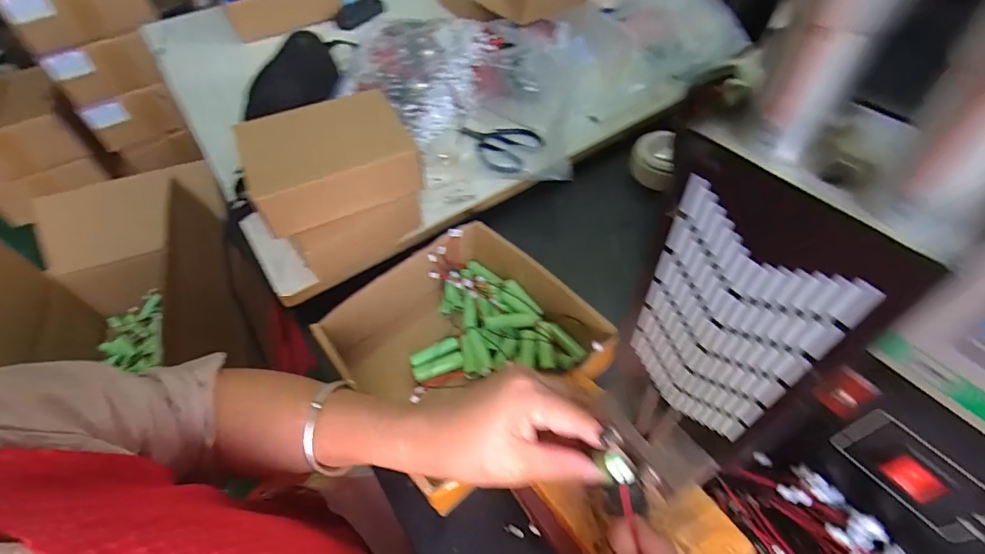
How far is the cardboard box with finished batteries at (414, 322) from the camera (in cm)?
44.0
